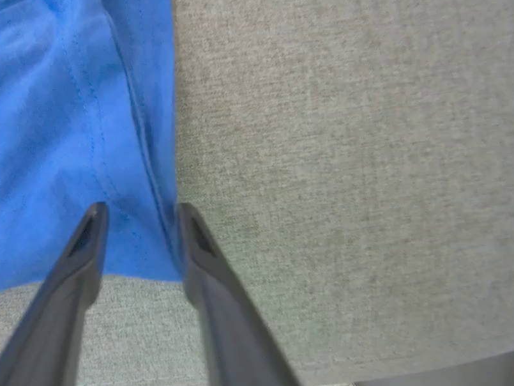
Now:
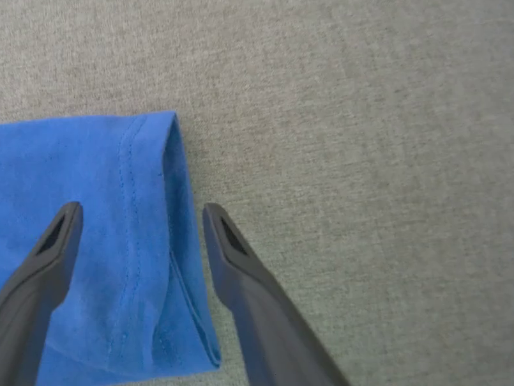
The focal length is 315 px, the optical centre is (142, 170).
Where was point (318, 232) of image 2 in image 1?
[305, 94]
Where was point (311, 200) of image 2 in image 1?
[300, 60]
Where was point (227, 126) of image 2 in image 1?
out of view
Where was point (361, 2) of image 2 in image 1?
out of view
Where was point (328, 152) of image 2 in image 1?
[321, 8]
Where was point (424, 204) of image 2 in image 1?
[415, 65]
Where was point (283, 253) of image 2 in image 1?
[268, 116]
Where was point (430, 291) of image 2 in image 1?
[415, 154]
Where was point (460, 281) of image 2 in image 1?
[445, 145]
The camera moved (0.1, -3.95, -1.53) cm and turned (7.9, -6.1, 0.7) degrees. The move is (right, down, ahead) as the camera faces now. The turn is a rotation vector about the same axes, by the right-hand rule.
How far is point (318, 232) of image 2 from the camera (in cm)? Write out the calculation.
Same point in image 1: (305, 94)
Lens distortion: small
Without the rotation = (305, 94) rotated by (-7.9, 6.1, -0.7) degrees = (345, 133)
Shift in y = 133 − 232 = -99 px
Pixels from centre = 133 − 170 = -37 px
Depth = (focal length × move down − pixels from centre × move ahead) ÷ shift = (315 × (-3.95) − (-37) × (-1.53)) ÷ (-99) = (-1244.25 − 56.61) ÷ (-99) = -1300.86 ÷ (-99) = 13.1 cm
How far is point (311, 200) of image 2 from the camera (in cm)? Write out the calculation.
Same point in image 1: (300, 60)
Lens distortion: small
Without the rotation = (300, 60) rotated by (-7.9, 6.1, -0.7) degrees = (336, 100)
Shift in y = 100 − 200 = -100 px
Pixels from centre = 100 − 170 = -70 px
Depth = (focal length × move down − pixels from centre × move ahead) ÷ shift = (315 × (-3.95) − (-70) × (-1.53)) ÷ (-100) = (-1244.25 − 107.1) ÷ (-100) = -1351.35 ÷ (-100) = 13.5 cm
